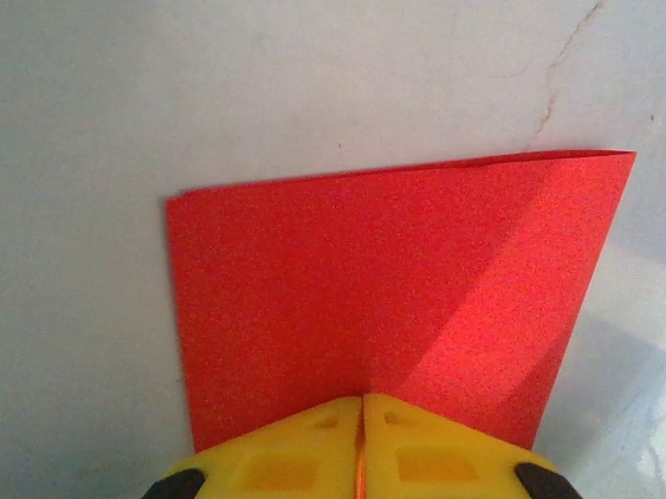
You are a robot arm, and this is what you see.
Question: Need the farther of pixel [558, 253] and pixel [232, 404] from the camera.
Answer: pixel [558, 253]

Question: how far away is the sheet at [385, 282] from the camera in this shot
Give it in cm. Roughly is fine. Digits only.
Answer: 8

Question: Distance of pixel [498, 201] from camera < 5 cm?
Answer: No.

